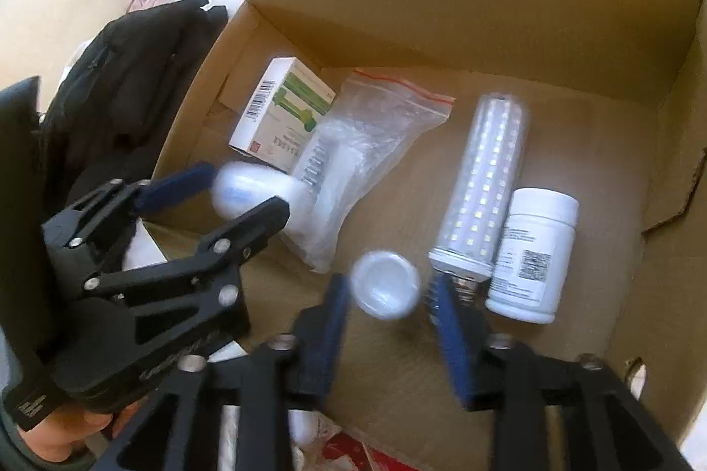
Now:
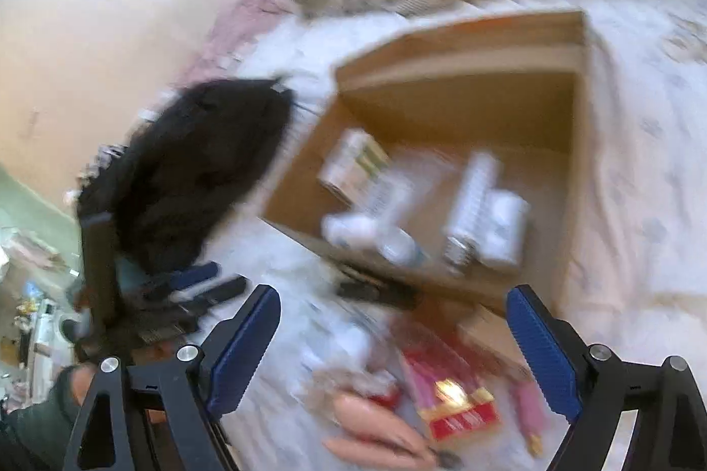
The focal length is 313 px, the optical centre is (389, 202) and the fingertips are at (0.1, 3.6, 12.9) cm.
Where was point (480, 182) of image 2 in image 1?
[489, 149]
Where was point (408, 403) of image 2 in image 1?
out of view
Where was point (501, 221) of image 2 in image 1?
[534, 243]
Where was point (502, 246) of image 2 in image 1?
[534, 292]
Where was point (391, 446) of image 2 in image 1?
out of view
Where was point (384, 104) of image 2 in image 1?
[320, 12]
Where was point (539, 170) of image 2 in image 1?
[602, 134]
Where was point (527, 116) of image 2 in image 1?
[576, 28]
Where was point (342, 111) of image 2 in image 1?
[259, 28]
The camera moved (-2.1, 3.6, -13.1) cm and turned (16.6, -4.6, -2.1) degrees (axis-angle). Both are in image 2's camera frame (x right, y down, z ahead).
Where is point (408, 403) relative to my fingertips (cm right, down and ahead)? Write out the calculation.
Match in image 1: out of view, so can't triangulate
Estimated depth ≈ 20.6 cm
Right of the camera ≈ 1.5 cm
Down from the camera ≈ 15.6 cm
Offset = (right, down, depth) - fingertips = (1.5, 15.6, 20.6) - (0.1, 3.6, 12.9) = (1.4, 12.0, 7.7) cm
Between the fingers? no
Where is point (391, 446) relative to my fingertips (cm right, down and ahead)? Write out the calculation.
Match in image 1: out of view, so can't triangulate
Estimated depth ≈ 18.6 cm
Right of the camera ≈ 0.2 cm
Down from the camera ≈ 18.8 cm
Offset = (right, down, depth) - fingertips = (0.2, 18.8, 18.6) - (0.1, 3.6, 12.9) = (0.1, 15.2, 5.7) cm
Between the fingers? no
